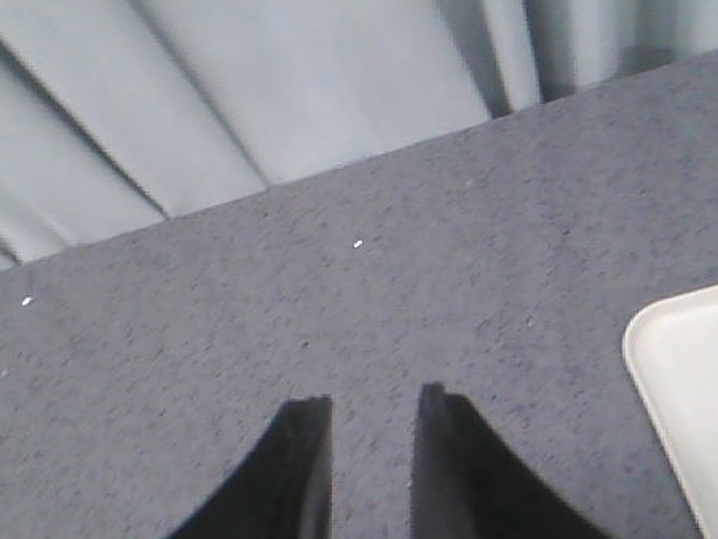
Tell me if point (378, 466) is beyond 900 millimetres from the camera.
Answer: no
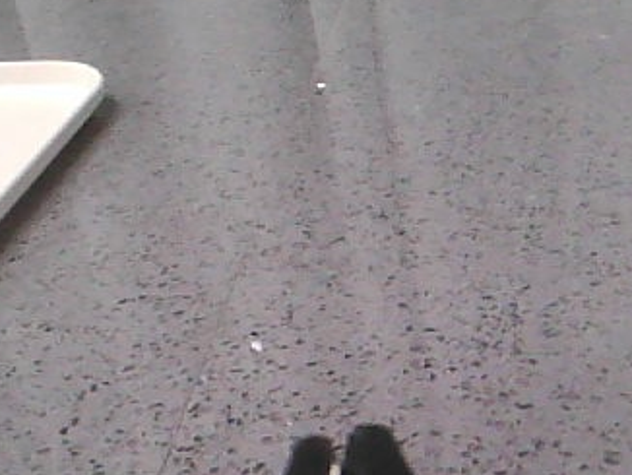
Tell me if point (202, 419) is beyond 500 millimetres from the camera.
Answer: no
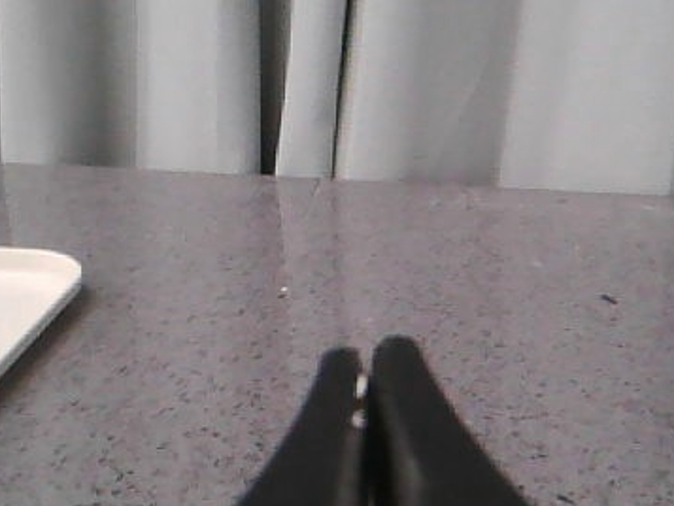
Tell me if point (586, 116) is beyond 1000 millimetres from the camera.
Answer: no
